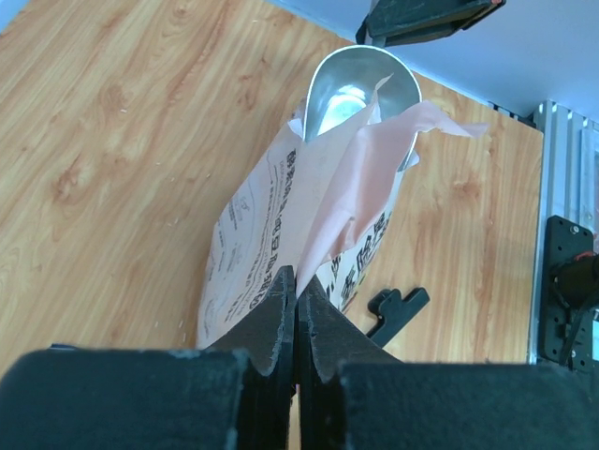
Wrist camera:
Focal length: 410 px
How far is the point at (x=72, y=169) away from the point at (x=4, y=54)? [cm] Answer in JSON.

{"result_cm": 16.0}

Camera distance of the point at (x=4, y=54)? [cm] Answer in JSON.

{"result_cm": 44.5}

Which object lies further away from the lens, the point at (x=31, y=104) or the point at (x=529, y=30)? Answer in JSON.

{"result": "point at (x=529, y=30)"}

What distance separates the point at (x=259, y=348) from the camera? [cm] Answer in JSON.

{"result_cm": 7.9}

